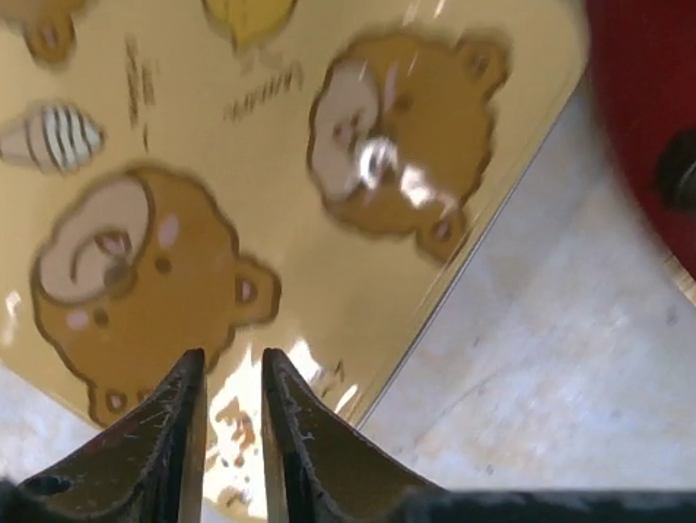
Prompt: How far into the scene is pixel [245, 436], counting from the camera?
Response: 19.0 cm

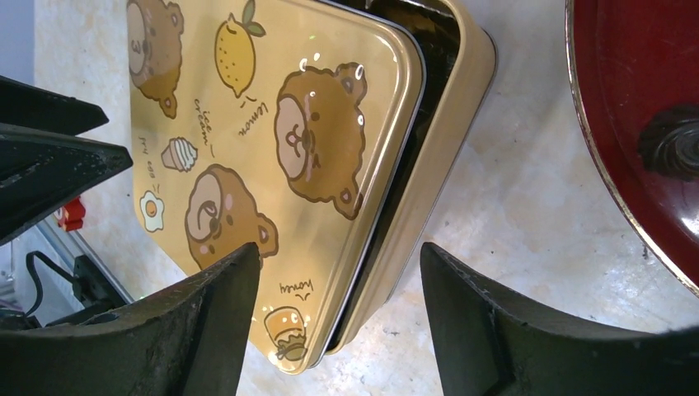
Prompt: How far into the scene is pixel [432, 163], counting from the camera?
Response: 15.7 cm

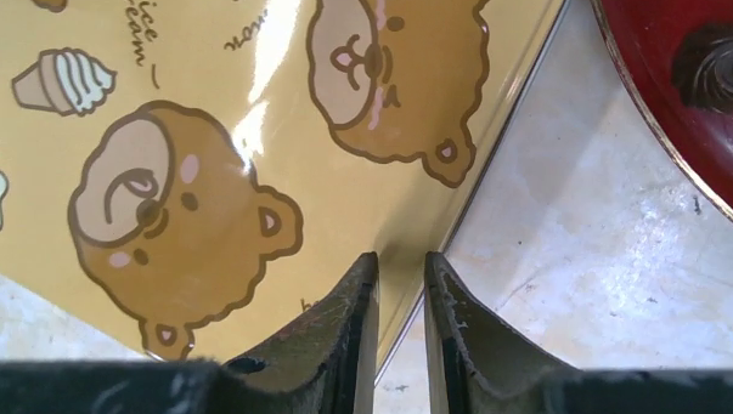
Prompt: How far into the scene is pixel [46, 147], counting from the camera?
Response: 17.8 cm

